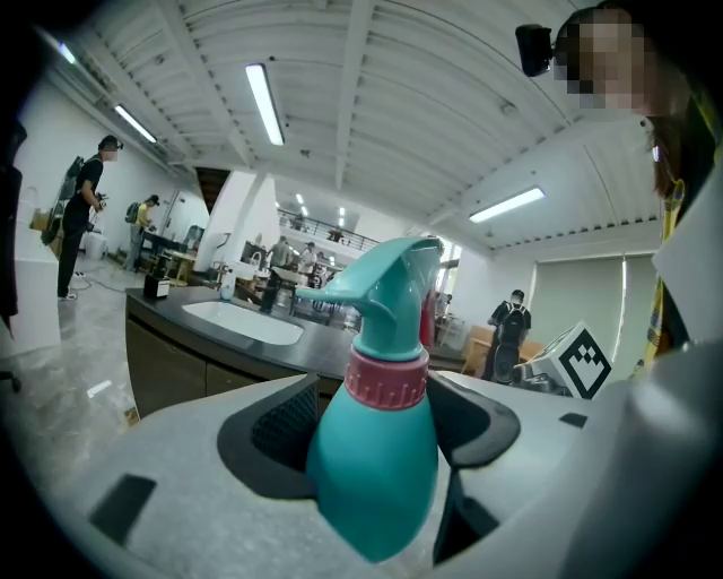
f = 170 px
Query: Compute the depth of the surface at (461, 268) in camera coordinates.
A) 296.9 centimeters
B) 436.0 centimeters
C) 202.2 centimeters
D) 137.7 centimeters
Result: B) 436.0 centimeters
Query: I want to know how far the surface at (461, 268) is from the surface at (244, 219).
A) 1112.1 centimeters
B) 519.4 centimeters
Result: B) 519.4 centimeters
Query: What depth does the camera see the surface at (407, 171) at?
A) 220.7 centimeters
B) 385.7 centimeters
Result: A) 220.7 centimeters
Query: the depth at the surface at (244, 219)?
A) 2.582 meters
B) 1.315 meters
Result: A) 2.582 meters
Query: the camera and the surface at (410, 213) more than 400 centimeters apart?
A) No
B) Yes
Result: A) No
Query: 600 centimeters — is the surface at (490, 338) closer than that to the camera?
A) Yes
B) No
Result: A) Yes
